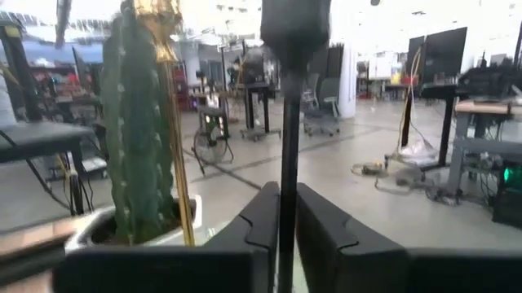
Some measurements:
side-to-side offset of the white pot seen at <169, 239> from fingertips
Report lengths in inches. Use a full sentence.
With respect to the gripper tips, the lateral displacement of the white pot seen at <169, 239> is 3.7 inches to the left.
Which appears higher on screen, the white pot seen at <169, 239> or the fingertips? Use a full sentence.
In the shot, the fingertips appear higher than the white pot seen at <169, 239>.
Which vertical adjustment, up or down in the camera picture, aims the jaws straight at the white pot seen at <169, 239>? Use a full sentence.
In the wrist camera image, pointing straight at the white pot seen at <169, 239> requires the gripper to move down.
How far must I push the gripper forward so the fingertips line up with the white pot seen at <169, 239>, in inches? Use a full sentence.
In the gripper's forward direction, the gap from the tips to the white pot seen at <169, 239> measures 3.9 inches.
